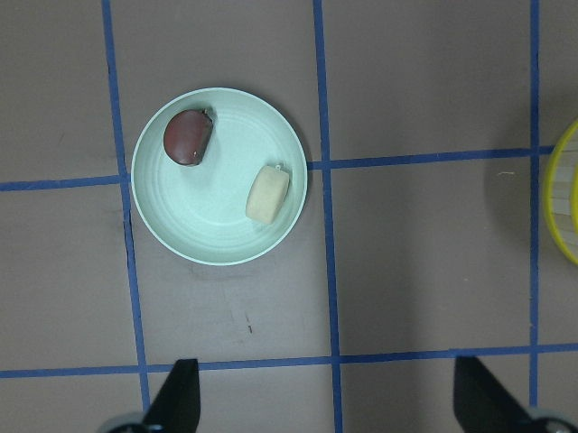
Tell me how long the cream bun located at <268, 193> is, end to end. In cm, please. Leave out the unit. -> 7.2
how wide would u say the cream bun located at <268, 193> is
In cm, please. Leave out the unit. -> 4.0
Estimate the distance from the camera to the cream bun located at <268, 193>. In cm, please. Leave out the unit. -> 45.6
Range to the brown bun located at <188, 137>, in cm? Leave out the unit. -> 45.3
